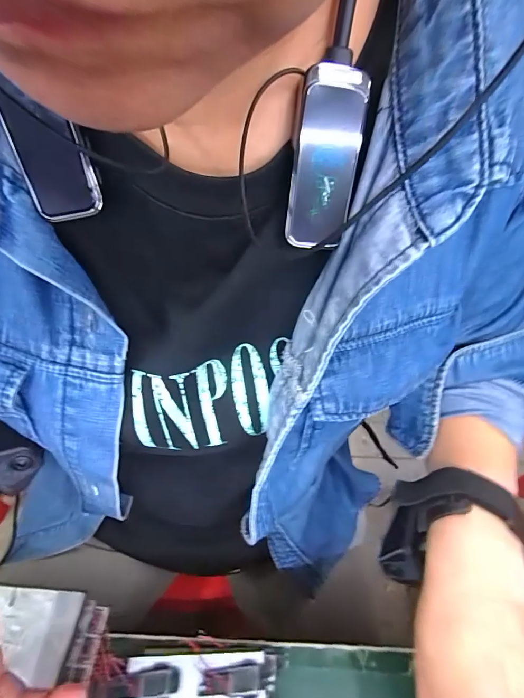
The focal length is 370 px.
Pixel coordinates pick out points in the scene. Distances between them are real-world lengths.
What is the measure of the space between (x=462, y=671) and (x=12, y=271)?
280 mm

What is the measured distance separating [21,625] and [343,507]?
1.080 ft

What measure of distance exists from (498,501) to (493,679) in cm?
9.2

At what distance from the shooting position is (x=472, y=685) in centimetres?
17.4

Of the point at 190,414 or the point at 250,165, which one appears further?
the point at 190,414

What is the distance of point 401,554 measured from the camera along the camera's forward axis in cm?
25.4

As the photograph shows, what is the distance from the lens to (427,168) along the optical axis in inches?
5.42

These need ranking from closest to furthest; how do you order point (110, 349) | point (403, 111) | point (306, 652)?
point (403, 111) < point (110, 349) < point (306, 652)

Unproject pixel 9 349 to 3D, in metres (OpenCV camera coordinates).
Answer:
(-0.121, 0.000, 0.178)

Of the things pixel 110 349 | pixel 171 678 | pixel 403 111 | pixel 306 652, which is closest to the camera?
pixel 403 111

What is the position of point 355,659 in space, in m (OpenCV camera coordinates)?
(0.060, 0.201, 0.241)

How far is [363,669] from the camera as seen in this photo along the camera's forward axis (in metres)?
0.239

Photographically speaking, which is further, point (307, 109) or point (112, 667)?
point (112, 667)

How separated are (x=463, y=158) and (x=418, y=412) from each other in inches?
8.19

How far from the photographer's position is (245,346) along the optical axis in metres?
0.197

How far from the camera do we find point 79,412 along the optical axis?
7.62 inches

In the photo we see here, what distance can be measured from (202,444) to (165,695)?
14.4 centimetres

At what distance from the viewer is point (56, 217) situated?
0.149 meters

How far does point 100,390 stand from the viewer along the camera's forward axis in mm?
190

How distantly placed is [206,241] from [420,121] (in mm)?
96

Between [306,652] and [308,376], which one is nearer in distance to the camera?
[308,376]

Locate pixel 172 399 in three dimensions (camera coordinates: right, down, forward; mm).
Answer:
(-46, 26, 190)

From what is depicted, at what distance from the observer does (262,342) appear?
0.198 m
